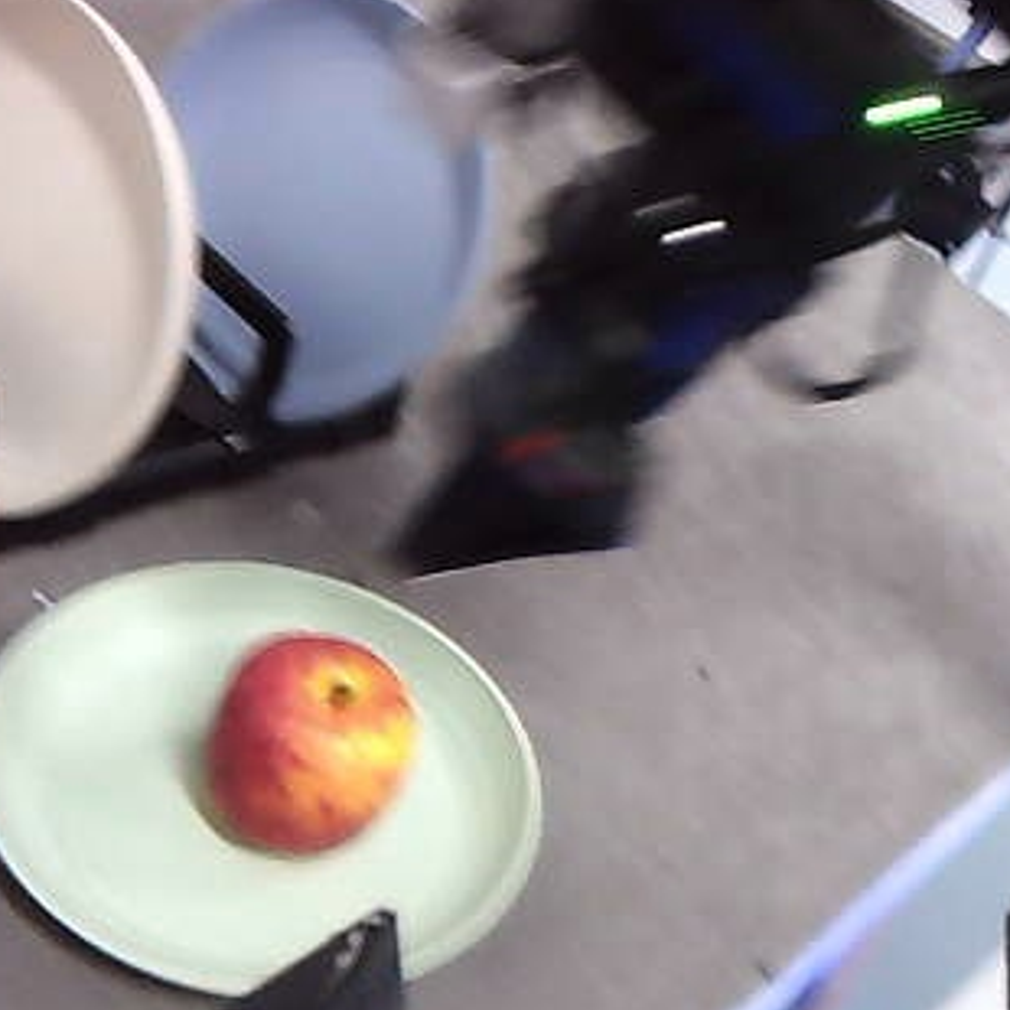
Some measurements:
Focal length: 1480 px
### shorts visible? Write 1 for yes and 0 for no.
0

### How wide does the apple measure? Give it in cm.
6.9

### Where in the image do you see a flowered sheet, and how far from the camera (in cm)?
not found

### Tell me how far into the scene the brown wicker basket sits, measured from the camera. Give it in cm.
not in frame

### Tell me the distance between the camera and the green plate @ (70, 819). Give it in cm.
52.2

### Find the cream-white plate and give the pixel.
(4, 184)

